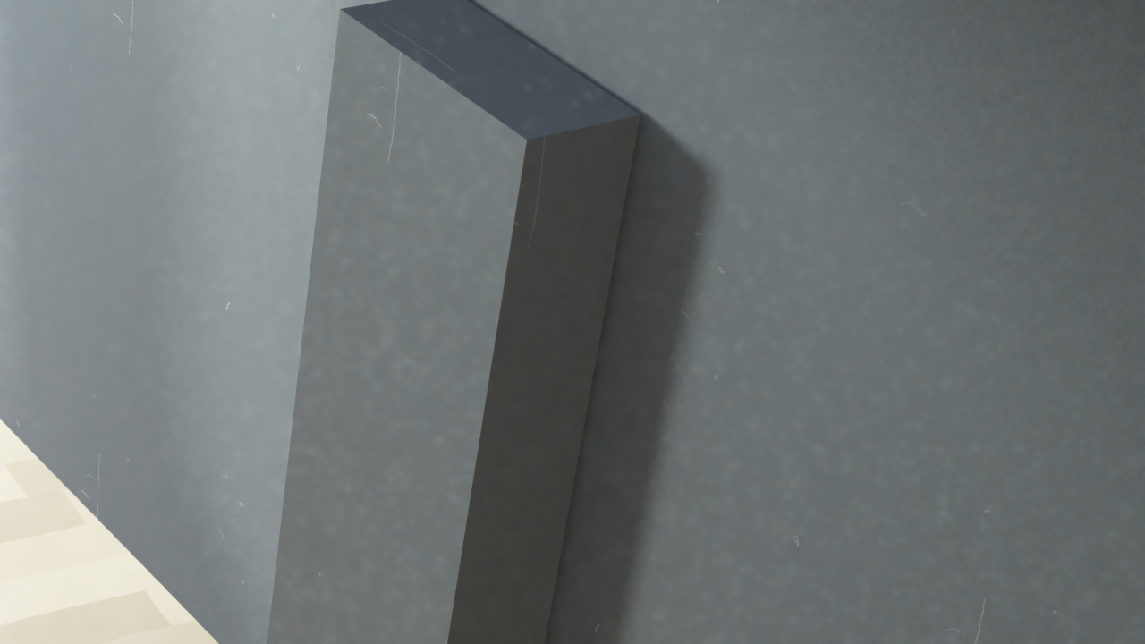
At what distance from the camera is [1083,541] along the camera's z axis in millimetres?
389

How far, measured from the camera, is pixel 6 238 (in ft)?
2.130

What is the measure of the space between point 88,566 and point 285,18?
0.967ft

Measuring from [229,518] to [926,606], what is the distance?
220 mm

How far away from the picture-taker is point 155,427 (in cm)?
61.0

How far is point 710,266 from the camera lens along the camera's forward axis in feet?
1.450

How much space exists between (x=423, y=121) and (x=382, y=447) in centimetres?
6.8

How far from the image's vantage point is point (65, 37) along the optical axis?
603 mm

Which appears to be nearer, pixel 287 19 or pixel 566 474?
pixel 566 474

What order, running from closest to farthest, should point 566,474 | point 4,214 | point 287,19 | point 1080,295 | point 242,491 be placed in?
point 1080,295 → point 566,474 → point 287,19 → point 242,491 → point 4,214

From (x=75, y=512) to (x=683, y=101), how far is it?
0.410 meters

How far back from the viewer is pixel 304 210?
0.538m

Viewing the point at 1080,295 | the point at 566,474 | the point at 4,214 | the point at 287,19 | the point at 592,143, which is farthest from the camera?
the point at 4,214

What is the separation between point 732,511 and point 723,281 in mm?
42

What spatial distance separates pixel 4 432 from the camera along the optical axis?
0.830m

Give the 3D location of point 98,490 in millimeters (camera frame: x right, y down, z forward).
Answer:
(-117, 42, 640)

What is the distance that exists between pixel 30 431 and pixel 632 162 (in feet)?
0.866

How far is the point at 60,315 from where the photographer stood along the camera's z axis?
635 millimetres

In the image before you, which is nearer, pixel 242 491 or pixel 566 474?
pixel 566 474

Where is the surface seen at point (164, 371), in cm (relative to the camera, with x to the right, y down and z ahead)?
(-9.5, 1.2, 60.0)

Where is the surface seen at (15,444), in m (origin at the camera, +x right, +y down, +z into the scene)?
(-0.177, 0.039, 0.825)

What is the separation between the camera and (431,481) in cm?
47.5
